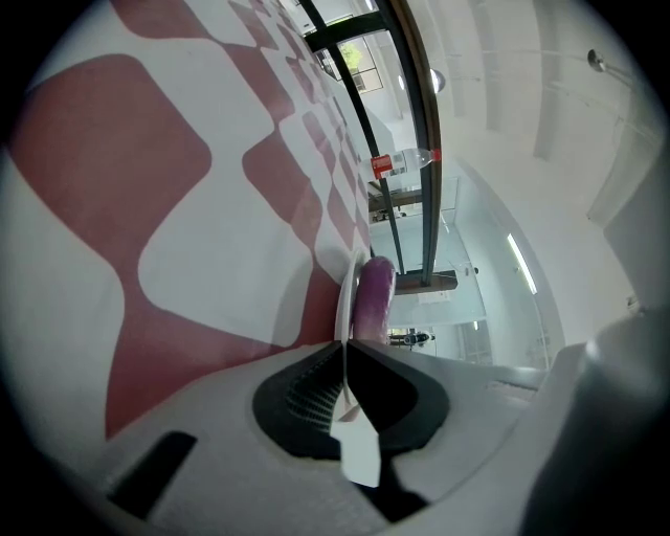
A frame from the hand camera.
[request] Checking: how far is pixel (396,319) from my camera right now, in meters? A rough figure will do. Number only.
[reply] 3.44
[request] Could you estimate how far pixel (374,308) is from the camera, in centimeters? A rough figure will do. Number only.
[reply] 14
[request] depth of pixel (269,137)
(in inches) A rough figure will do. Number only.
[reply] 4
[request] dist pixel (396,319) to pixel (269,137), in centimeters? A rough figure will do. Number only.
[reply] 387
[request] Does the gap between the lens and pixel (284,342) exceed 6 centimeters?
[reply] yes
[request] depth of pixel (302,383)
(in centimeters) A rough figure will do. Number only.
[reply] 6
